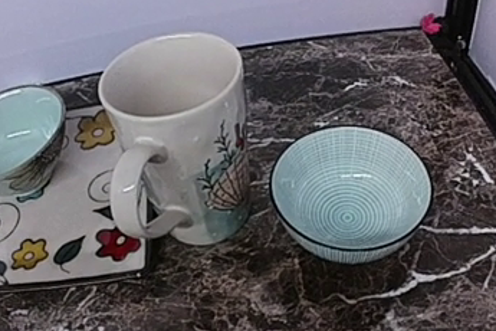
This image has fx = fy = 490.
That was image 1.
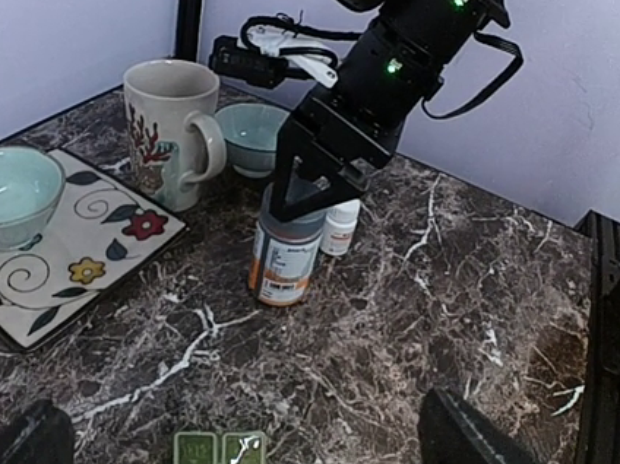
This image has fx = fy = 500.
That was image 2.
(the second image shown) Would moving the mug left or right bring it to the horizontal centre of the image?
Right
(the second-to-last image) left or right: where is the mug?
Left
